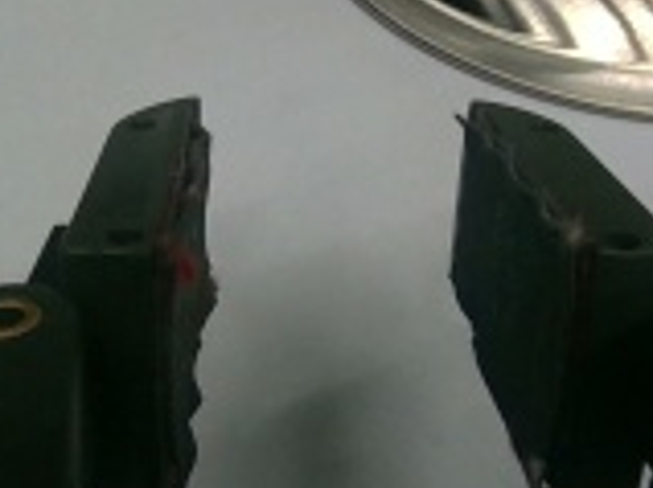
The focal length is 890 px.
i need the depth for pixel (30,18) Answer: 17.2 cm
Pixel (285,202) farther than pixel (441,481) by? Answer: 2.5 cm
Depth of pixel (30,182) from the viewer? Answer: 14.8 cm
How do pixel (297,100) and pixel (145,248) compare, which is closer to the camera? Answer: Pixel (145,248)
